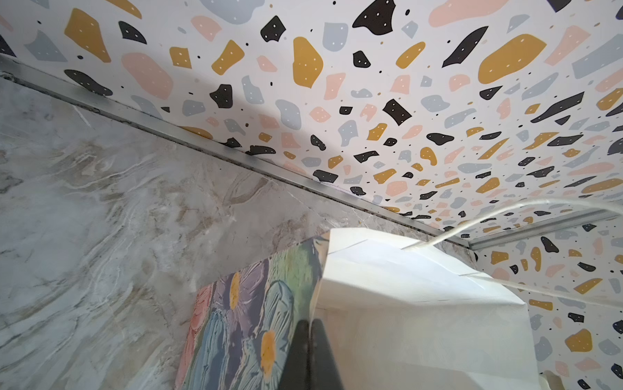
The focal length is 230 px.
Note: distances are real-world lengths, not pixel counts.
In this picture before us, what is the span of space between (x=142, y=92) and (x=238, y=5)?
19.1cm

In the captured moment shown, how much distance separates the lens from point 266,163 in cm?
44.3

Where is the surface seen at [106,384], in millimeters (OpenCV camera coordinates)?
(-205, 176, 221)

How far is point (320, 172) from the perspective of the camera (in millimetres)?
497

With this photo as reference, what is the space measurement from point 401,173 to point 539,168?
276 mm

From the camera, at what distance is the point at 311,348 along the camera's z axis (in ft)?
0.248

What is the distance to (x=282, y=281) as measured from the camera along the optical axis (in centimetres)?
11.1

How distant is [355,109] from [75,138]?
37.0cm

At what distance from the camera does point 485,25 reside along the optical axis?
263 millimetres

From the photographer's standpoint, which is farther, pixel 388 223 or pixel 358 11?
pixel 388 223

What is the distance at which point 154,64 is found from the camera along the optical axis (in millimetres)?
294

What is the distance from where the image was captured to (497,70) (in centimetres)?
30.8

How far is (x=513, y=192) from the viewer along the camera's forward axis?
1.840ft

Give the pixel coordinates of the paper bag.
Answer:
[411,325]

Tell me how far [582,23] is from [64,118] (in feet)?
1.992

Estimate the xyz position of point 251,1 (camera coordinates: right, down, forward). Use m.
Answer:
(-0.062, -0.183, 0.239)

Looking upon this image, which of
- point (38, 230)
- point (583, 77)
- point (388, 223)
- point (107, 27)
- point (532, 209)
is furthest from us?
point (532, 209)

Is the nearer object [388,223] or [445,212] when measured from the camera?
[388,223]
